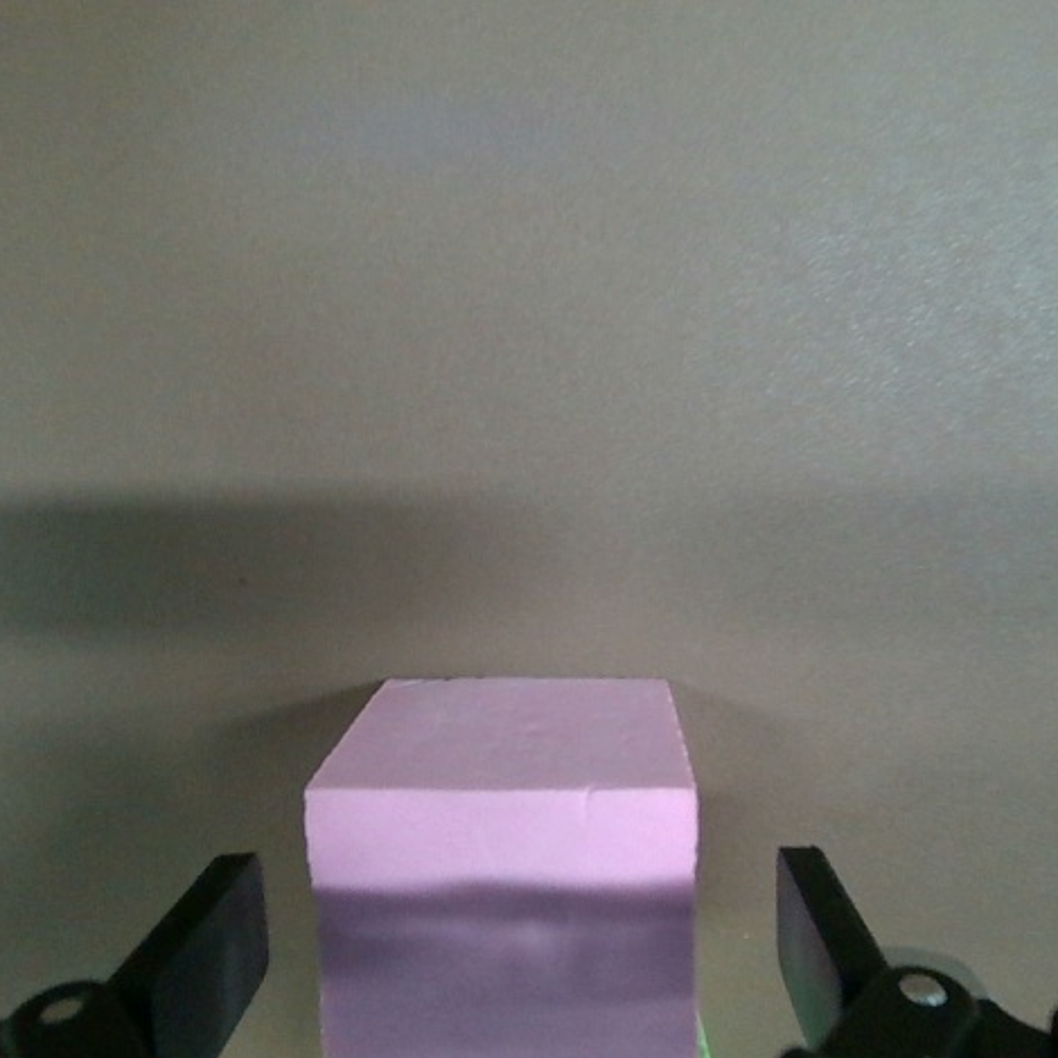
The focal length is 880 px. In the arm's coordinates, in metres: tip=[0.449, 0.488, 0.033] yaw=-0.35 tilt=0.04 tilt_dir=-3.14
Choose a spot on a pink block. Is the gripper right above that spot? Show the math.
Pink block: at (504, 869)
Going straight down, the gripper lands at: (522, 862)
Error right in the image ≈ 0.000 m
Error up in the image ≈ 0.014 m
Image right, in the arm's axes = (cos(yaw), sin(yaw)) = (cos(-0.35), sin(-0.35)) = (0.939, -0.343)
Image up, in the arm's axes = (-sin(yaw), cos(yaw)) = (0.343, 0.939)
Move = error right · image right + error up · image up = 0.000 · (0.939, -0.343) + 0.014 · (0.343, 0.939) = (0.005, 0.013) m
New position = tip + move = (0.449, 0.488) + (0.005, 0.013) = (0.454, 0.501) m
Distance to move = √(0.005² + 0.013²) = 0.014 m
Lined up (within 0.02 m)? 0.014 < 0.02, so yes
